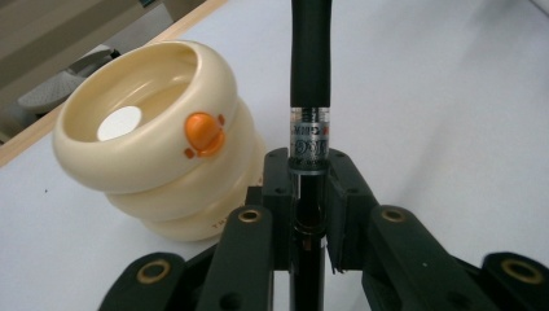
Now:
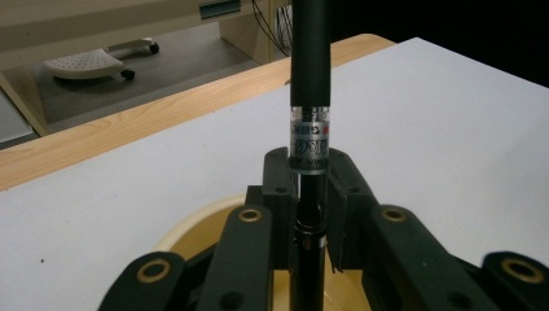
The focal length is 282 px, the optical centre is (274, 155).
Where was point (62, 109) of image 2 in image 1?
hidden
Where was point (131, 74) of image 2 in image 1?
hidden
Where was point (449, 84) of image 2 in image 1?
out of view
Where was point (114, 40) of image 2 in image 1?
[72, 58]
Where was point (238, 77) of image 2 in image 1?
[169, 30]
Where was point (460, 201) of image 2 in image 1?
[352, 45]
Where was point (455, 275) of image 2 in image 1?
on the gripper
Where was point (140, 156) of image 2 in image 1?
hidden
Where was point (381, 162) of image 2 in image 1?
[288, 42]
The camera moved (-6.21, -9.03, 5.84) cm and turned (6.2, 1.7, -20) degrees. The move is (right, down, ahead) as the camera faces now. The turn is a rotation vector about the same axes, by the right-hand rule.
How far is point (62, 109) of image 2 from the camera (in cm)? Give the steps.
Match in image 1: hidden, so can't triangulate
Depth ≈ 136.8 cm
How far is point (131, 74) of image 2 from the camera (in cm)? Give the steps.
Match in image 1: hidden, so can't triangulate
Depth ≈ 156.7 cm
